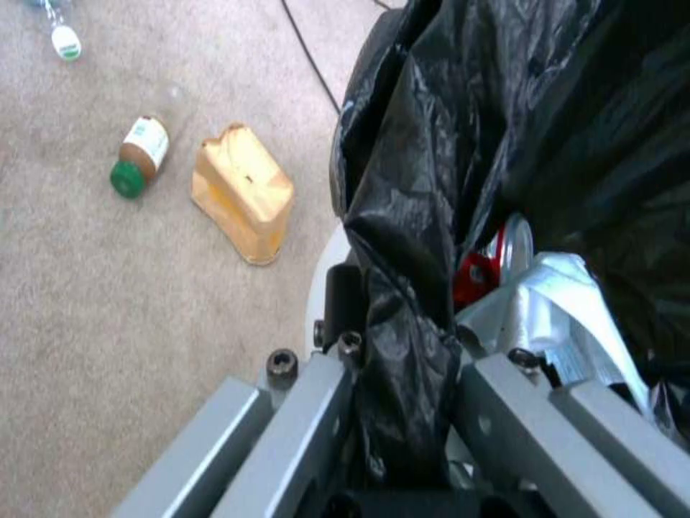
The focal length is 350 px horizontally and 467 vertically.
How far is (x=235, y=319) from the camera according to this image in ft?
1.68

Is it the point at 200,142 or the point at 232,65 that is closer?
the point at 200,142

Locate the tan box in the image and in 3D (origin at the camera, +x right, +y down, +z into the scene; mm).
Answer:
(243, 191), at (-143, -70, 511)

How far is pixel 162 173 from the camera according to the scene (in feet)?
1.78

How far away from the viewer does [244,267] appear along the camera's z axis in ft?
1.81

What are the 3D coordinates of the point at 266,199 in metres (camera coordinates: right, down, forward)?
(-0.114, -0.064, 0.528)

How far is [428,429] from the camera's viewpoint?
0.09 metres

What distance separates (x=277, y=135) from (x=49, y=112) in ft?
1.15

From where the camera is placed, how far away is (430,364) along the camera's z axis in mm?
89

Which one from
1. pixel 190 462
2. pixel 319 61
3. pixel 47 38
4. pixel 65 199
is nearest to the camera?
pixel 190 462

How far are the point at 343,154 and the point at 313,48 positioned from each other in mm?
863

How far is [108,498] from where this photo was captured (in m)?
0.37

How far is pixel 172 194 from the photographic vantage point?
1.781ft

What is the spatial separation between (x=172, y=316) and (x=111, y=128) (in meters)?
0.24

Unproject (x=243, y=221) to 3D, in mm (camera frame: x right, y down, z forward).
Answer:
(-145, -39, 517)

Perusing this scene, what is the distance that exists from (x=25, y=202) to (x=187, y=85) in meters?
0.29

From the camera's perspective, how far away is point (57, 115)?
0.49 m

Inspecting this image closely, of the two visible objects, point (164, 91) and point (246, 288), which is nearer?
point (246, 288)
